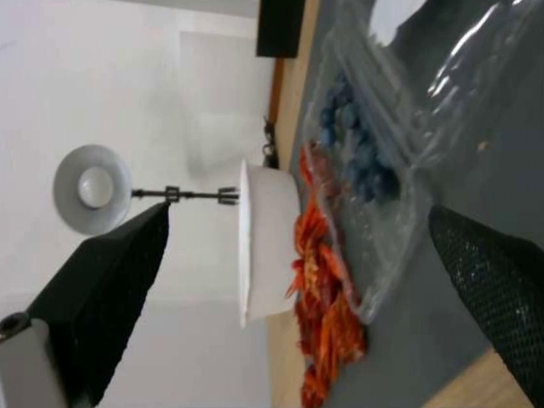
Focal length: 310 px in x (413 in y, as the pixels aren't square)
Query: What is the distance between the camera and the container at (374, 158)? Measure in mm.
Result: 241
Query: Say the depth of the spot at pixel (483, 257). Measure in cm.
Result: 9.1
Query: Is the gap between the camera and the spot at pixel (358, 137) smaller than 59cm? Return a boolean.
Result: true
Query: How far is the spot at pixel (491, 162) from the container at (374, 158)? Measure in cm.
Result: 9.2
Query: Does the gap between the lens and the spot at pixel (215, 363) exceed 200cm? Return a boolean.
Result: false
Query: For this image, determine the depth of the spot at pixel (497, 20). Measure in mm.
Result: 152
